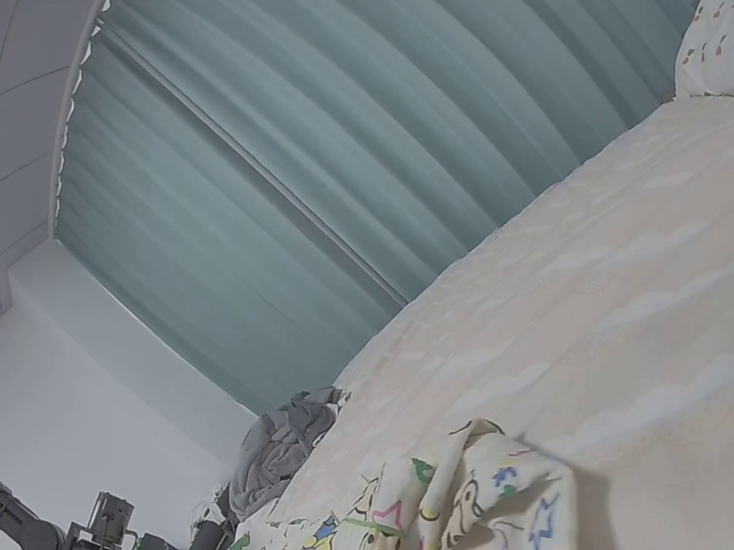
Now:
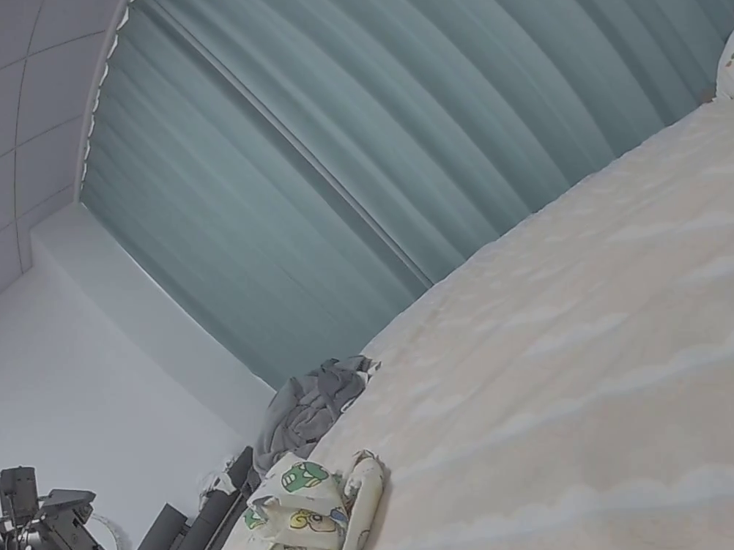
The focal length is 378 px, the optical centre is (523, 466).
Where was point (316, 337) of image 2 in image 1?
[297, 363]
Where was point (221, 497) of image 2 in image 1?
[211, 528]
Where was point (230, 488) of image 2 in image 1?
[219, 519]
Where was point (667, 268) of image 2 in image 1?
[594, 307]
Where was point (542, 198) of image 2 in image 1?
[508, 214]
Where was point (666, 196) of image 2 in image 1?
[612, 214]
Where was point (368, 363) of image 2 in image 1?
[339, 394]
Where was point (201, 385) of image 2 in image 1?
[186, 417]
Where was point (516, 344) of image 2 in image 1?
[450, 393]
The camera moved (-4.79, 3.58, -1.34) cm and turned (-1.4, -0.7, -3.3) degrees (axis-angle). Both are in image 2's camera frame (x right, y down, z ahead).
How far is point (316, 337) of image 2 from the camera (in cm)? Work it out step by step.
In image 1: (297, 363)
Lens distortion: too large to triangulate
Estimated depth ≈ 200.1 cm
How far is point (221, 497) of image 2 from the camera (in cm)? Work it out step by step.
In image 1: (211, 528)
Lens distortion: too large to triangulate
Estimated depth ≈ 206.2 cm
